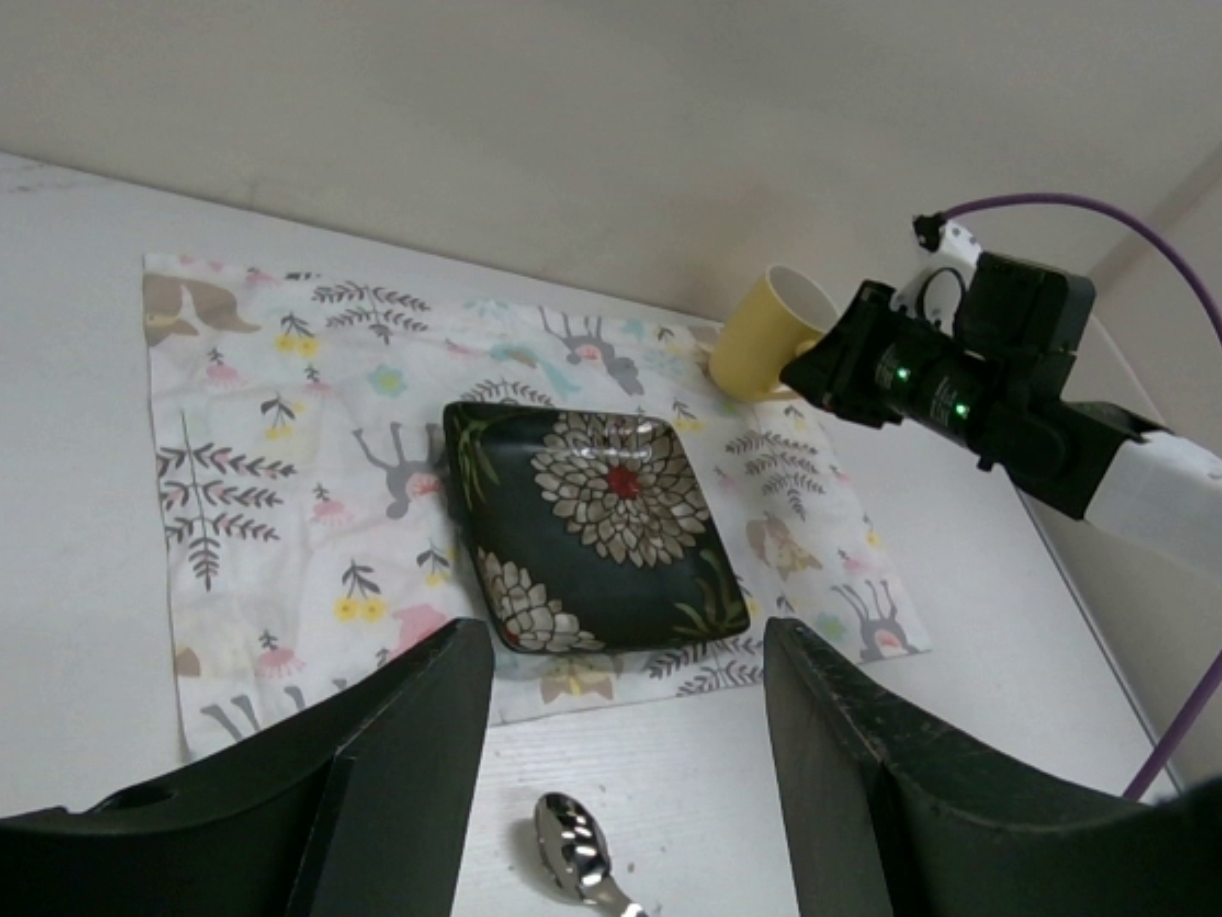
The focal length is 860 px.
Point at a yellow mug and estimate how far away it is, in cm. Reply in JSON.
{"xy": [788, 312], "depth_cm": 67.8}
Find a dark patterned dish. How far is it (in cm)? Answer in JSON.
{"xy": [593, 538], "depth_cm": 59.1}
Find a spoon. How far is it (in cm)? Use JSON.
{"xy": [573, 845], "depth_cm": 44.4}
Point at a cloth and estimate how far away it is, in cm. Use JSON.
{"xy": [301, 385], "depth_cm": 54.9}
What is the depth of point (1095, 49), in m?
0.686
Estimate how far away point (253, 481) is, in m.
0.497
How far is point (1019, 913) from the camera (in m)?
0.052
